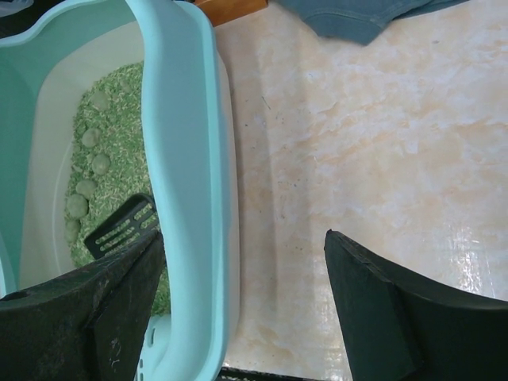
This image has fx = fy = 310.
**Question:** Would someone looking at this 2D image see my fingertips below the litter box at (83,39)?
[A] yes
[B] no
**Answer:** [A] yes

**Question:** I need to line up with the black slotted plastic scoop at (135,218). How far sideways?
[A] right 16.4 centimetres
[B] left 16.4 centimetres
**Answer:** [B] left 16.4 centimetres

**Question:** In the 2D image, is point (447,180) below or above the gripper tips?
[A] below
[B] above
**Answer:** [B] above

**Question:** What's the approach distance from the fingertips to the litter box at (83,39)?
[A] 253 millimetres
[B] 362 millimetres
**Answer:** [B] 362 millimetres

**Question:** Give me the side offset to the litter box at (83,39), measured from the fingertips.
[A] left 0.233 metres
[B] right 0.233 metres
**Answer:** [A] left 0.233 metres

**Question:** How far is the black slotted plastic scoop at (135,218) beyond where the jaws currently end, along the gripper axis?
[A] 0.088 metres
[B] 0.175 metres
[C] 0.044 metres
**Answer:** [B] 0.175 metres

